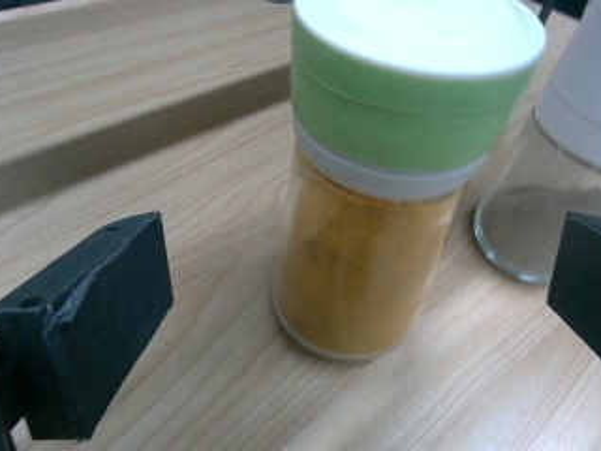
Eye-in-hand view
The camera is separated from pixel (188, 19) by 0.343m.
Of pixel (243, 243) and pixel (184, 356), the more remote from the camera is pixel (243, 243).
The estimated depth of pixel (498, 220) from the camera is 0.200m.
